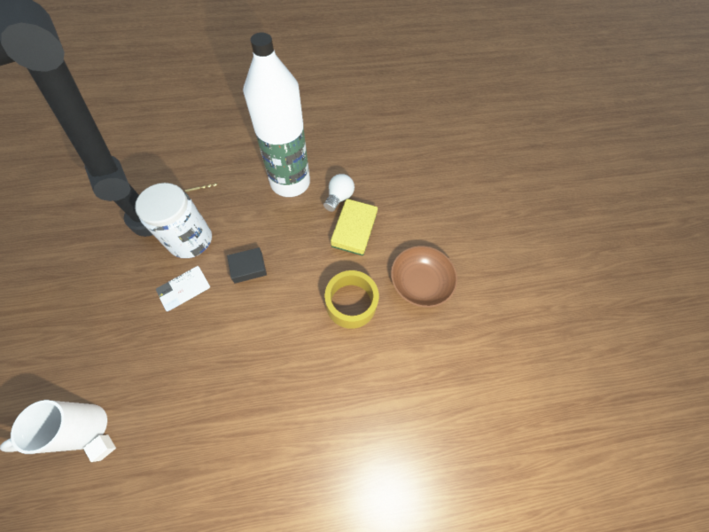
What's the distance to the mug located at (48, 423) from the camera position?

21 in

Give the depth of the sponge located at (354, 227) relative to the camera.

28 in

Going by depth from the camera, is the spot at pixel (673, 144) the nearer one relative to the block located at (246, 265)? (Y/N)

N

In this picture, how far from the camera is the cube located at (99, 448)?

21 in

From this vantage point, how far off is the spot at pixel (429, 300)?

26 in

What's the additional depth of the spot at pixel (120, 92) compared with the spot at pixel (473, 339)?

9 in

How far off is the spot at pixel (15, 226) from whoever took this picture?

28 in

